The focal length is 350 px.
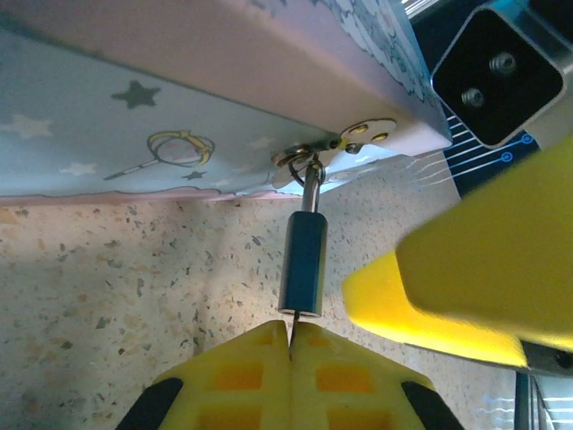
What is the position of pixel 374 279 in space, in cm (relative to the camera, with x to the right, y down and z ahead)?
(2.9, 2.2, 11.5)

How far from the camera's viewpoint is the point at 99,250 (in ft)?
0.299

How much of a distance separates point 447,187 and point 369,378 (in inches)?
21.26

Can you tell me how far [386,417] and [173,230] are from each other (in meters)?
0.081

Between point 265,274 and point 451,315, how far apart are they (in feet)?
0.288

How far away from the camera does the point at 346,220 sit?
0.704ft

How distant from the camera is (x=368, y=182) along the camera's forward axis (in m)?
0.269

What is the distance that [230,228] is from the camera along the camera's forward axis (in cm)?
13.3

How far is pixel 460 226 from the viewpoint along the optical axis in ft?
0.202

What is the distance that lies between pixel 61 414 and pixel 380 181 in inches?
10.36

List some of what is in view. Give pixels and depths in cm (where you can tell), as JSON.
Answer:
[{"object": "tin", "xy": [179, 107]}, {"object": "hasp", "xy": [309, 159], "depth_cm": 9.8}, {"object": "shackle", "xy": [313, 186], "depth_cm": 9.9}, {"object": "table", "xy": [107, 269], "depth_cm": 9.1}, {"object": "padlock", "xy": [302, 260], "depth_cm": 8.6}, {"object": "key", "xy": [294, 329], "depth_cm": 8.6}]

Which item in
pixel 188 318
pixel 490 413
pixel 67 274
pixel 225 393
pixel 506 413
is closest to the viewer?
pixel 225 393

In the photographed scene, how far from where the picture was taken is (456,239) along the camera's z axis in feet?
0.202

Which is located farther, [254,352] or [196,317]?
[196,317]

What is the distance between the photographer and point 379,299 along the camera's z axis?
0.367ft

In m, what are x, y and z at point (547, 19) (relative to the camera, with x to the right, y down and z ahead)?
(0.083, -0.062, 0.110)

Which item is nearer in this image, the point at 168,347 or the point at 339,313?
the point at 168,347

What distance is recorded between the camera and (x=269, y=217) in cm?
15.4
